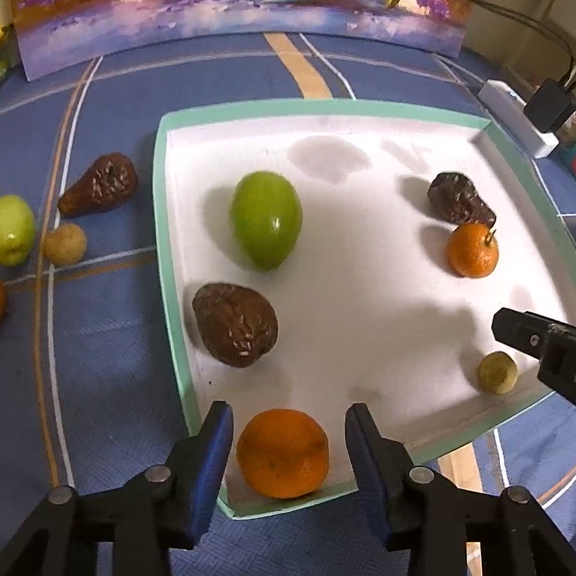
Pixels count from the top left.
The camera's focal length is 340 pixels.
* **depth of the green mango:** 15 cm
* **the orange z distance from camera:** 12 cm
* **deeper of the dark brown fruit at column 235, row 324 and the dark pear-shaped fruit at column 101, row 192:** the dark pear-shaped fruit
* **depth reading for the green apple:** 14 cm
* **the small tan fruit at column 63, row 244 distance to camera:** 15 cm
